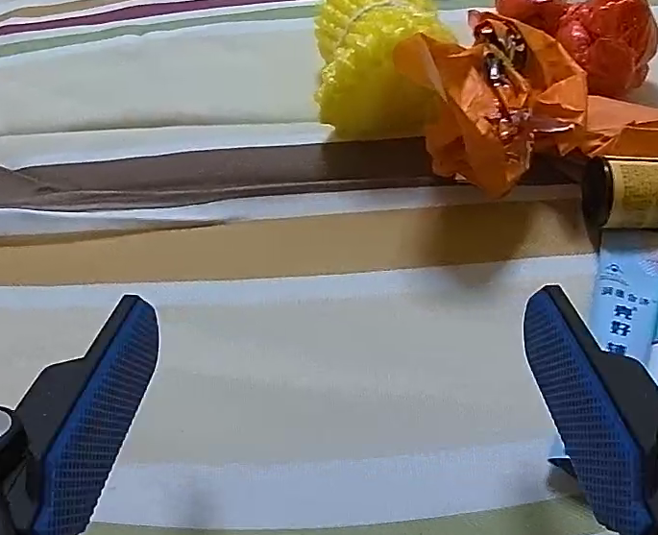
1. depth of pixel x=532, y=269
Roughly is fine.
17 centimetres
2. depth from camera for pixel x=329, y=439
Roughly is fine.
15 centimetres
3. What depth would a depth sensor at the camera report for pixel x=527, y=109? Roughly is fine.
17 centimetres
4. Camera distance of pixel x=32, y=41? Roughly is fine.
27 centimetres
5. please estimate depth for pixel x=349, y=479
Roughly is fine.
14 centimetres
